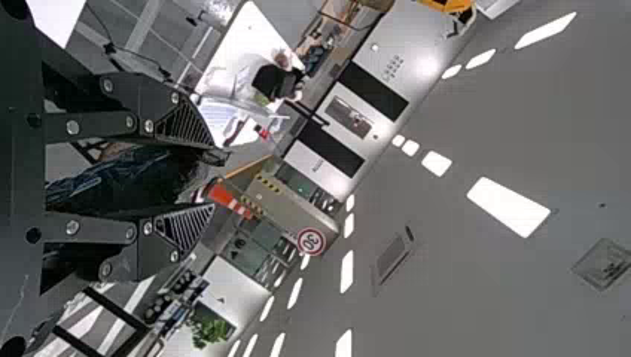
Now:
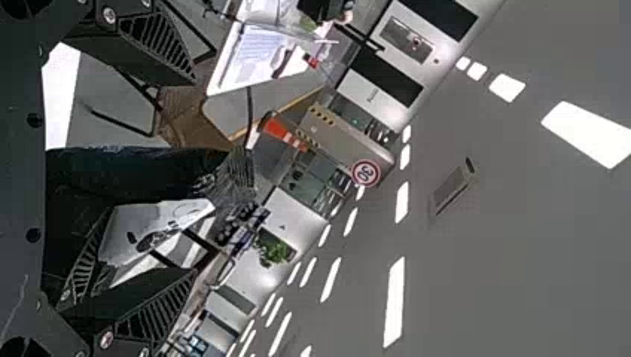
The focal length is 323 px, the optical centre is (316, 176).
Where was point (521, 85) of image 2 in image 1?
[449, 162]
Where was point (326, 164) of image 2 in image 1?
[271, 232]
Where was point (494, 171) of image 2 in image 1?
[431, 240]
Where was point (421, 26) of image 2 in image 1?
[361, 106]
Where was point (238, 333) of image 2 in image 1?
out of view
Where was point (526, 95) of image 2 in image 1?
[453, 171]
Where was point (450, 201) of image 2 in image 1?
[393, 269]
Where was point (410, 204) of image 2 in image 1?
[354, 273]
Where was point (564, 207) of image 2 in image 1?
[494, 273]
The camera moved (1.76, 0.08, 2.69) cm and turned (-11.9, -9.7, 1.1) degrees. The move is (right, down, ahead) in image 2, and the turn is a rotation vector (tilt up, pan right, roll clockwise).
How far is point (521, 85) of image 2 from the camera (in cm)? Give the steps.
In image 1: (449, 162)
Lens distortion: small
Corrected for the turn = (449, 162) rotated by (11.9, 9.7, -1.1) degrees = (524, 85)
Disparity in x = 524 - 521 = 3 px, too small to triangulate
Estimated depth ≈ 430.7 cm
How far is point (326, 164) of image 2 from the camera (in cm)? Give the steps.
In image 1: (271, 232)
Lens distortion: small
Corrected for the turn = (271, 232) rotated by (11.9, 9.7, -1.1) degrees = (327, 164)
Disparity in x = 327 - 326 = 1 px, too small to triangulate
Estimated depth ≈ 906.9 cm
